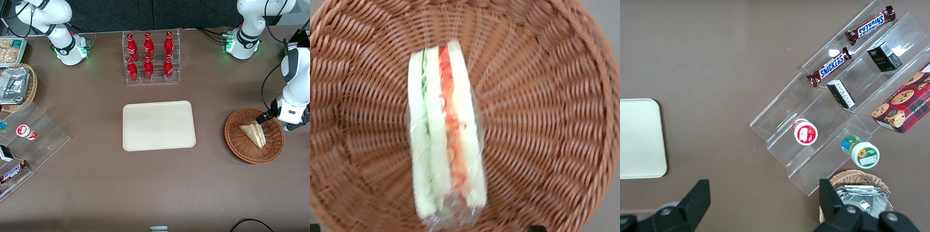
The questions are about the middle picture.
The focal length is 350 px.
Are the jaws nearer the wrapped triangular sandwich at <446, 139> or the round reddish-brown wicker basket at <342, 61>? Should be the wrapped triangular sandwich.
